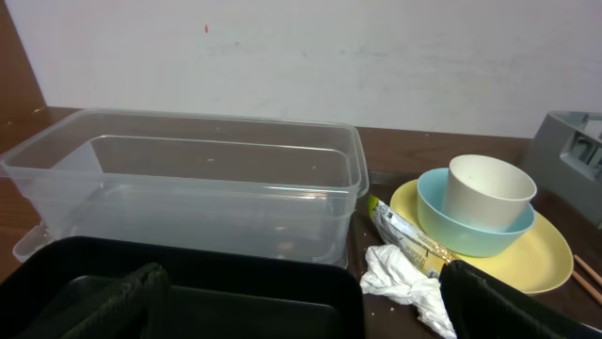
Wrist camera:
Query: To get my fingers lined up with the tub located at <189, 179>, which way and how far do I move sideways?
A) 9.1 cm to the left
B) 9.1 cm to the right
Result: A
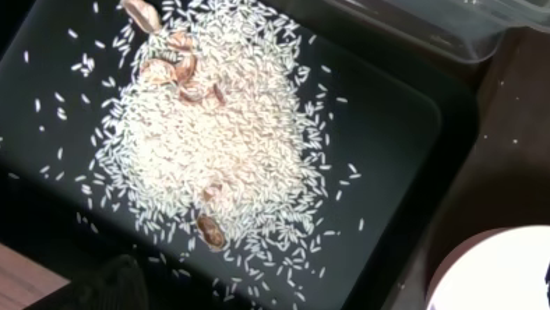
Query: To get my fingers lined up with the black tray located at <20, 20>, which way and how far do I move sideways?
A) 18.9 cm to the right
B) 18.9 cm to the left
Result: B
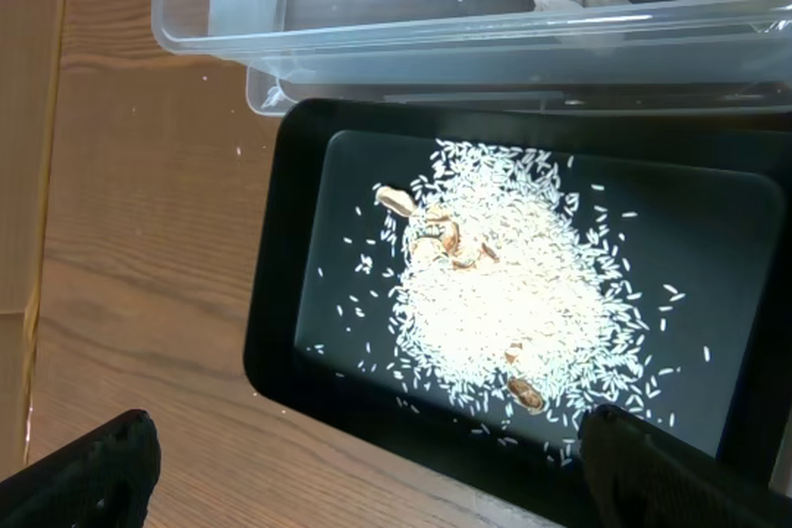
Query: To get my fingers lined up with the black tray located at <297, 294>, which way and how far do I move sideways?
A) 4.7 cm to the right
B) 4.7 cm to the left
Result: B
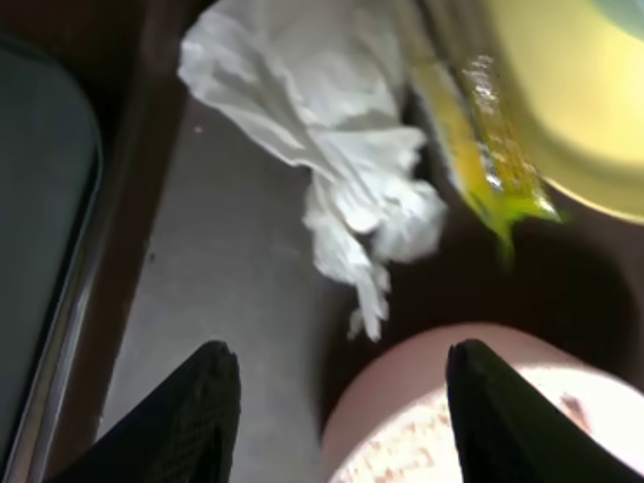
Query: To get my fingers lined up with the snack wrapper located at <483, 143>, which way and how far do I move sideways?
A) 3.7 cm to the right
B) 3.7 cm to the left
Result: A
